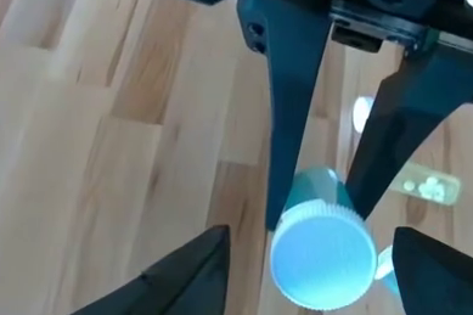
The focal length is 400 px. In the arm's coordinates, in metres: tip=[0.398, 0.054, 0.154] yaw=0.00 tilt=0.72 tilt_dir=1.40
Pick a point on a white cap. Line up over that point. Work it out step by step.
White cap: at (320, 257)
Where the gripper would land: (319, 245)
Error right in the picture ≈ -0.003 m
Error up in the picture ≈ -0.005 m
Picture right, in the arm's axes = (cos(yaw), sin(yaw)) = (cos(0.00), sin(0.00)) = (1.000, 0.000)
Picture up, in the arm's axes = (-sin(yaw), cos(yaw)) = (0.000, 1.000)
Move = error right × picture right + error up × picture up = -0.003 × (1.000, 0.000) + (-0.005) × (0.000, 1.000) = (-0.003, -0.005) m
New position = tip + move = (0.398, 0.054) + (-0.003, -0.005) = (0.395, 0.049) m
Length of the move = √((-0.003)² + (-0.005)²) = 0.006 m
Lined up before moving (within 0.02 m)? 0.006 < 0.02, so yes
